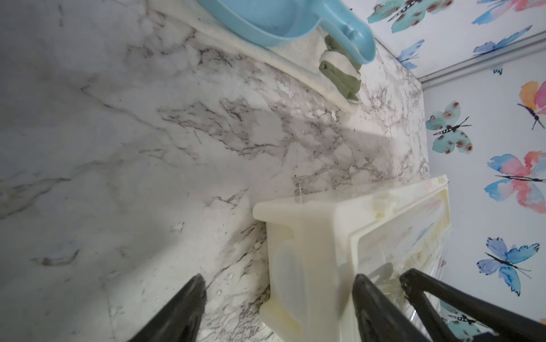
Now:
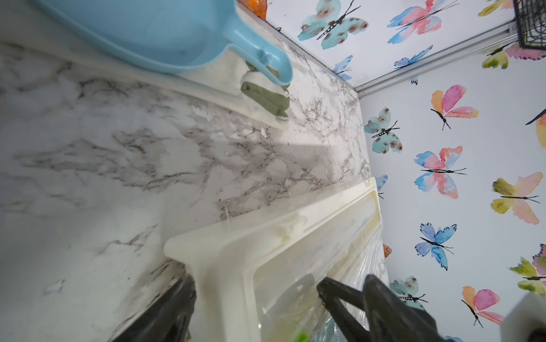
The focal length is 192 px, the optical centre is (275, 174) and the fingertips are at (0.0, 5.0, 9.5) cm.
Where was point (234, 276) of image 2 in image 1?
[344, 239]
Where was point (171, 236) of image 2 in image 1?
[258, 201]
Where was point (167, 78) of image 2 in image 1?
[264, 50]
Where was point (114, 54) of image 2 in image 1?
[227, 25]
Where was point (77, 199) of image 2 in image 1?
[195, 155]
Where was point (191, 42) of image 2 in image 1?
[286, 15]
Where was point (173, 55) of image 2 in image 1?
[272, 28]
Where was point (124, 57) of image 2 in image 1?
[236, 26]
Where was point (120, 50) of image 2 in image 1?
[236, 18]
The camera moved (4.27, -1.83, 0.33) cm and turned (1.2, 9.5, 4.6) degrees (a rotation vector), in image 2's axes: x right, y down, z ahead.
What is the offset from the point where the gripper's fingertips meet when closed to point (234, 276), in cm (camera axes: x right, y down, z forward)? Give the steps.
Match in image 1: (344, 239)
Lens distortion: small
With the camera's turn undone = (344, 239) rotated by (-1.2, -9.5, -4.6) degrees = (315, 236)
Shift in x = 315 - 234 = 81 px
Pixels from centre = 315 - 275 = 40 px
Depth = (focal length * move right - pixels from centre * move ahead) / shift = (192 * 4.27 - 40 * 0.33) / 81 = (819.84 - 13.2) / 81 = 806.64 / 81 = 10.0 cm
Right of the camera: about -2.1 cm
Down from the camera: about 5.0 cm
From the fingertips = (right, down, depth) - fingertips = (-2.1, 5.0, 10.0) - (0.0, 5.0, 9.5) = (-2.1, 0.0, 0.5) cm
Would the fingertips close on that exact spot? maybe
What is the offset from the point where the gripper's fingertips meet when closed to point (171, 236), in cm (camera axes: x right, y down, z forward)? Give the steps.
Match in image 1: (258, 201)
Lens distortion: small
With the camera's turn undone = (258, 201) rotated by (-1.2, -9.5, -4.6) degrees = (228, 209)
Shift in x = 228 - 171 = 57 px
Pixels from centre = 228 - 275 = -47 px
Depth = (focal length * move right - pixels from centre * move ahead) / shift = (192 * 4.27 - (-47) * 0.33) / 57 = (819.84 - (-15.51)) / 57 = 835.35 / 57 = 14.7 cm
Right of the camera: about -8.0 cm
Down from the camera: about 4.4 cm
From the fingertips = (right, down, depth) - fingertips = (-8.0, 4.4, 14.7) - (0.0, 5.0, 9.5) = (-8.0, -0.6, 5.2) cm
Would the fingertips close on that exact spot? no
